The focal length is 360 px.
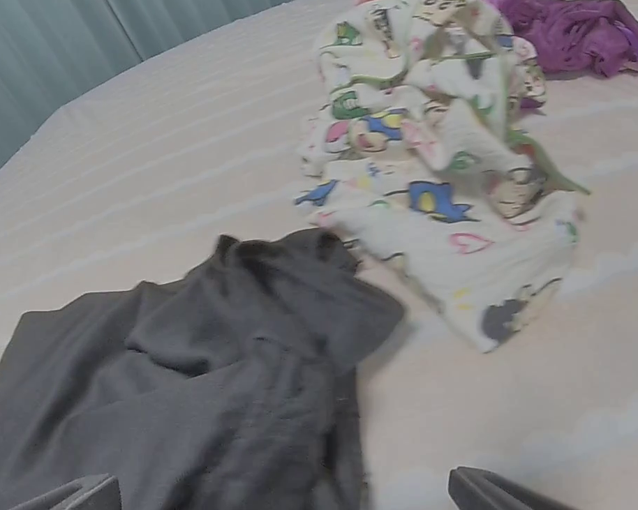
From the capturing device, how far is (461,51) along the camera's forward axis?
0.685 ft

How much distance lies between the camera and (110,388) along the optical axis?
7.11 inches

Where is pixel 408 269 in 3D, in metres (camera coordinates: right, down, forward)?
(0.047, 0.007, 0.189)

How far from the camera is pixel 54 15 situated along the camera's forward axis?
1164 mm

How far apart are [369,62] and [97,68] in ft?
5.398

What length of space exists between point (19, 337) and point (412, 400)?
1.024ft

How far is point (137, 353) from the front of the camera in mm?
199

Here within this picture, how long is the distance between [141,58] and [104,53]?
6.77 inches

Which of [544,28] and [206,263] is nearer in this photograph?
[206,263]

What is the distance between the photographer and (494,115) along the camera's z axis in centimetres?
17.0

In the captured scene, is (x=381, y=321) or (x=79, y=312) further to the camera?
(x=79, y=312)

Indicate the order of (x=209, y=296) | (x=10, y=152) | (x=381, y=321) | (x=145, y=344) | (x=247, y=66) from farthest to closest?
(x=10, y=152), (x=247, y=66), (x=209, y=296), (x=145, y=344), (x=381, y=321)

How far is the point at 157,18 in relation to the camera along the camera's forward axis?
128.5 centimetres

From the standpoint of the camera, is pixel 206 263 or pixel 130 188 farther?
pixel 130 188

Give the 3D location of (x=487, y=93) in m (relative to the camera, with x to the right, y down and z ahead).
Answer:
(0.084, -0.081, 0.169)

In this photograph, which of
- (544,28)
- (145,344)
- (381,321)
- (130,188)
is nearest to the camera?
(381,321)

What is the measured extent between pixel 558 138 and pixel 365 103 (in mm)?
156

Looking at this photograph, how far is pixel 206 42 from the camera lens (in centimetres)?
94.0

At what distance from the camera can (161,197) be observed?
35.0 centimetres

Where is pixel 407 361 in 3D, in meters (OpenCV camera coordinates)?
(0.044, 0.051, 0.171)

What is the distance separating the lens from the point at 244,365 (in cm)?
15.3

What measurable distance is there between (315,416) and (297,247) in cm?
9.6

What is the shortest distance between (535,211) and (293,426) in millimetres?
166
